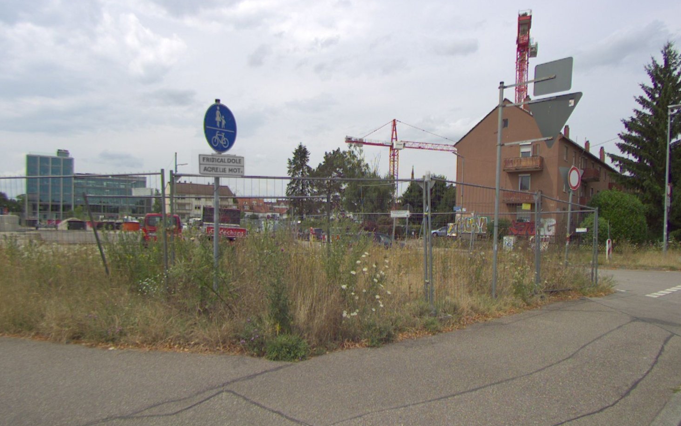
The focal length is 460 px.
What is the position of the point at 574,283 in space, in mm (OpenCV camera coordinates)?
(4920, 1420, 9841)

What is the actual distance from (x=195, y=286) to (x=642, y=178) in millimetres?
49315

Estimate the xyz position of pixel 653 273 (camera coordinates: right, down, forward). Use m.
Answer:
(11.90, 2.21, 17.86)

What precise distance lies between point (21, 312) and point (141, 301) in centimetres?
137

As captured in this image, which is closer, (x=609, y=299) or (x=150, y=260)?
(x=150, y=260)

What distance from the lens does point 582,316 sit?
723 centimetres

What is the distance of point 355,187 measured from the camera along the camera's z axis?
65723 millimetres

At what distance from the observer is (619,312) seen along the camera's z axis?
7.74m

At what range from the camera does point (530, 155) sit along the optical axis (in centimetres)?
4099

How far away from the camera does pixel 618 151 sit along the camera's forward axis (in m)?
47.2

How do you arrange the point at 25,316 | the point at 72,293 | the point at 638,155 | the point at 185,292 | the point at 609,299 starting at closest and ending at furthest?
the point at 185,292 < the point at 25,316 < the point at 72,293 < the point at 609,299 < the point at 638,155

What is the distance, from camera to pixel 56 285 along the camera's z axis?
6394 millimetres

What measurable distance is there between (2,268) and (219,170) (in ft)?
10.6

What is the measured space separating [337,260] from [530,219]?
129 feet

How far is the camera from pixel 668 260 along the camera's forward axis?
67.4ft

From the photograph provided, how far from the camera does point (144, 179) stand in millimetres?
6183

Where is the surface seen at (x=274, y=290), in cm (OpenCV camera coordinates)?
(-74, 83, 508)

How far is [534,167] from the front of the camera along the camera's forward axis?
41.8 metres

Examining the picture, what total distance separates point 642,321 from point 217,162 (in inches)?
257

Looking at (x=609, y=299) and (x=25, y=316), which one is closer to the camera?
(x=25, y=316)

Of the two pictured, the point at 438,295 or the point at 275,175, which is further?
the point at 438,295

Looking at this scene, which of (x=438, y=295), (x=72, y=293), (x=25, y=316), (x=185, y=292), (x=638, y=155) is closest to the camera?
(x=185, y=292)

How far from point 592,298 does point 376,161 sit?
6023 cm
